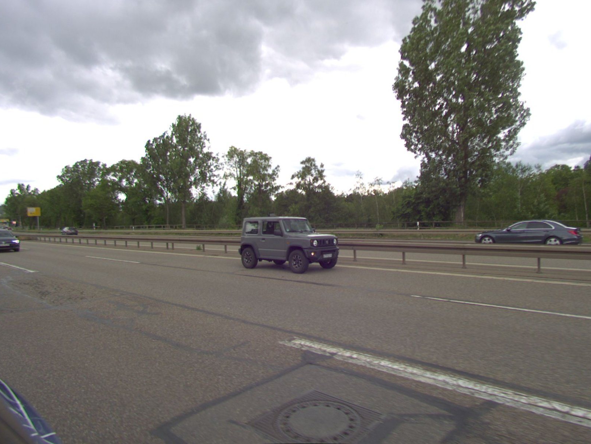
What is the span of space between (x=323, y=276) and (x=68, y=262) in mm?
11870

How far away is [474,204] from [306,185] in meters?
20.1

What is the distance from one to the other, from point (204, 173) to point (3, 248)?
42271mm

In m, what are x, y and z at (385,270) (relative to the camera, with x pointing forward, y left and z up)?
(11.17, -2.77, -1.43)

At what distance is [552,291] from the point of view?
7.25 m

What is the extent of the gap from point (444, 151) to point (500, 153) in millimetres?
5265

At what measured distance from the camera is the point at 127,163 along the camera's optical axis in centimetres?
7877

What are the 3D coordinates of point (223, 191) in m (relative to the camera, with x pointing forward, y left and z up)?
(67.99, 13.13, 5.50)

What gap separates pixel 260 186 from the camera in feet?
168

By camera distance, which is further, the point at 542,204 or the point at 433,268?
the point at 542,204

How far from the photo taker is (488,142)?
29.2 m

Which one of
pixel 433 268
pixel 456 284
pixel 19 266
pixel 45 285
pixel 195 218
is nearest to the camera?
pixel 456 284

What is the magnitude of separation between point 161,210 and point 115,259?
6044 cm

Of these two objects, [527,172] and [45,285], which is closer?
[45,285]

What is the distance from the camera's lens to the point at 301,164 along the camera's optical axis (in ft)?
153

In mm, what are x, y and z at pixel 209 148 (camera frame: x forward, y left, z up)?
(67755, 15662, 12895)

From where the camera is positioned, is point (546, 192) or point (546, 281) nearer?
point (546, 281)

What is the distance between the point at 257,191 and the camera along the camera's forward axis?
5463 cm

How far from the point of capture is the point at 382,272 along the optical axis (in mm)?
10630

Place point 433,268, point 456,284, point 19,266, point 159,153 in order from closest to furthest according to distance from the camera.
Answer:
point 456,284 → point 433,268 → point 19,266 → point 159,153

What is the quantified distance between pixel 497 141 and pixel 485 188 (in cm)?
410

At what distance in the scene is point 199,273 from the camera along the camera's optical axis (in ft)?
37.1

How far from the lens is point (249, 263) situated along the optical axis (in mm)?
12274
